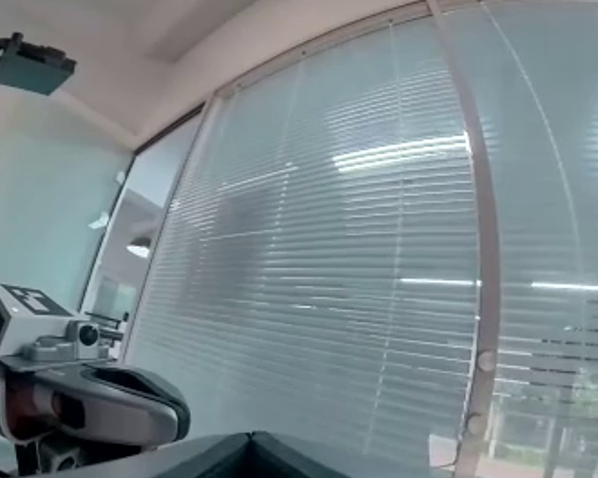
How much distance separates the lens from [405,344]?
1.576 ft

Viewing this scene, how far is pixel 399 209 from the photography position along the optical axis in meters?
0.621

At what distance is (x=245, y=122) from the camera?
1143mm

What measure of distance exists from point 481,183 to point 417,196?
13.6cm

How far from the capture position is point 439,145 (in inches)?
25.24

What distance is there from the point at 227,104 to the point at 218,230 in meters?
0.773

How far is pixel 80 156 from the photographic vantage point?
5.137ft

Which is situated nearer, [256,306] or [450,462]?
[450,462]

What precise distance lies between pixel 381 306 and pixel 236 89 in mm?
1303

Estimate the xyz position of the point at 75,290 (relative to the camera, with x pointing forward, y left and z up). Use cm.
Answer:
(137.0, 141.2, -26.6)

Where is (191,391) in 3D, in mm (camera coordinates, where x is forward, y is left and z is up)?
(655, 304, -431)

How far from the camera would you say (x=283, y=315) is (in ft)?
2.103

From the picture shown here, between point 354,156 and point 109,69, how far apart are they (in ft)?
7.976

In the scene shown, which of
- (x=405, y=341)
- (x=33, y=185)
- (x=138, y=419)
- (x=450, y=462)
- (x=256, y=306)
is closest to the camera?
(x=138, y=419)

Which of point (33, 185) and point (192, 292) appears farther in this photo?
point (33, 185)

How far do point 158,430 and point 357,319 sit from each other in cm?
48.8

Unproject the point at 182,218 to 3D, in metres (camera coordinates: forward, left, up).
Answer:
(1.054, 0.466, 0.097)

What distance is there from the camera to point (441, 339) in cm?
45.2

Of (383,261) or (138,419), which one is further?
(383,261)

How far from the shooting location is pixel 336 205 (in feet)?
2.353

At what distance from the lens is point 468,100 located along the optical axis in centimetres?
64.9

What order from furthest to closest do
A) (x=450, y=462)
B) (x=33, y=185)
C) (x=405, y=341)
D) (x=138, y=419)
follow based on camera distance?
1. (x=33, y=185)
2. (x=405, y=341)
3. (x=450, y=462)
4. (x=138, y=419)

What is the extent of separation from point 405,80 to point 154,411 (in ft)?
3.202
